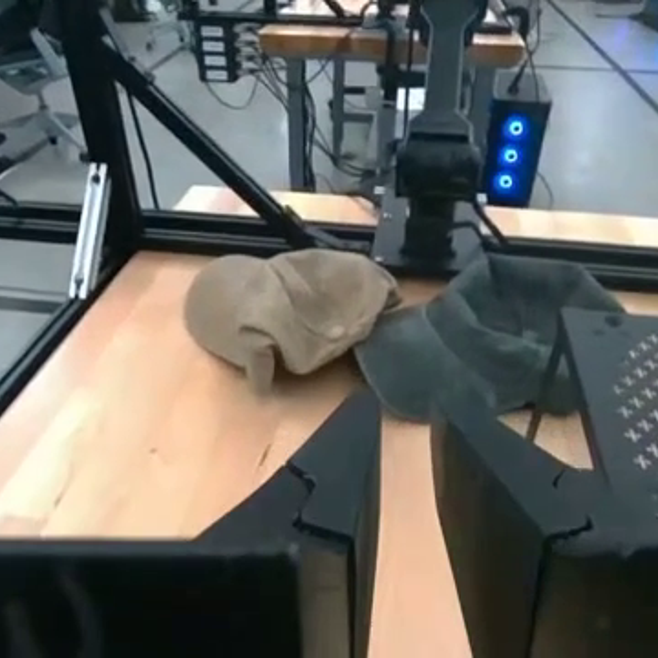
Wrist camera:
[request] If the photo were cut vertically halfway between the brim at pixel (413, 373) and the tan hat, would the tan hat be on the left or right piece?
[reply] left
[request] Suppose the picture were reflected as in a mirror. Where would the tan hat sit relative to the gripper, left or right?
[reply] right
